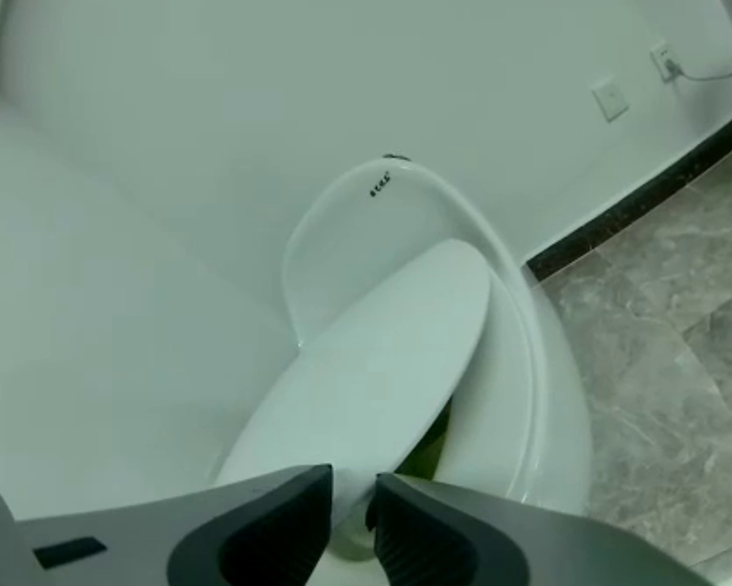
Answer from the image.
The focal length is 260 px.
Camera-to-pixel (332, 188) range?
437 mm
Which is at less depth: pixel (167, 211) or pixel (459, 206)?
pixel (459, 206)
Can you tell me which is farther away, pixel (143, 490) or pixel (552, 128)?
pixel (552, 128)
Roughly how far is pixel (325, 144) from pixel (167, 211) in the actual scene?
586 mm
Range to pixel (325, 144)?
635 mm
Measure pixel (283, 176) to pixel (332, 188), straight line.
337 mm
